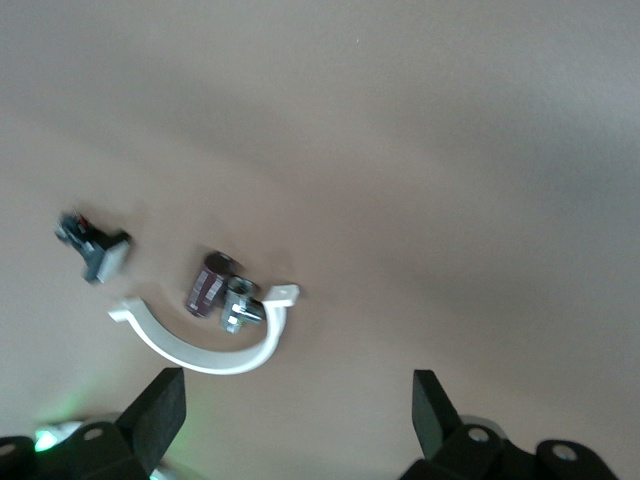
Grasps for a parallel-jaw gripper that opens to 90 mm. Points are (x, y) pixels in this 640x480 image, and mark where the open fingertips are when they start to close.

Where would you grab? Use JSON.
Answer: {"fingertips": [[48, 218], [135, 264]]}

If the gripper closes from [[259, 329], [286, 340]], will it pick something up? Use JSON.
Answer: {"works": true}

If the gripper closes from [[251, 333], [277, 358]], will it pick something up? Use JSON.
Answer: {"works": true}

